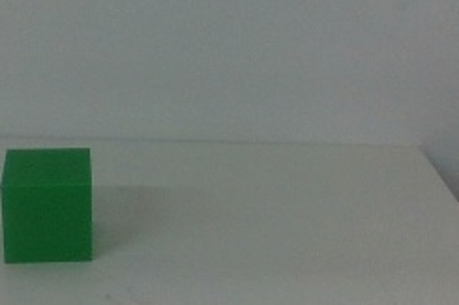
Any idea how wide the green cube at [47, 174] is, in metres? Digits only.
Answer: 0.049
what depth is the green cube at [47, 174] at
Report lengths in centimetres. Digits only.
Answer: 48.9
